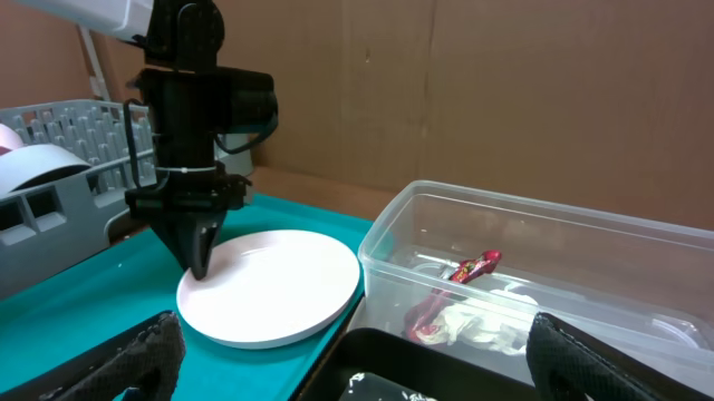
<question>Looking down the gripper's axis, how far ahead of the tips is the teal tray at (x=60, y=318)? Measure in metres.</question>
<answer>0.193</answer>
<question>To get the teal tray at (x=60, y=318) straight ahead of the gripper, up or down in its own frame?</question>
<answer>down</answer>
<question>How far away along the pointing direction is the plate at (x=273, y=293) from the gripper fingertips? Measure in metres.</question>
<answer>0.230</answer>
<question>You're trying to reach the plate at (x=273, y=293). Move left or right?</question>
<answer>left</answer>
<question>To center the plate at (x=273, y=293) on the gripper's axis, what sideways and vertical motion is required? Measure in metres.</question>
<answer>left 0.085; down 0.175</answer>
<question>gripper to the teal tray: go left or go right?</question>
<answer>left</answer>
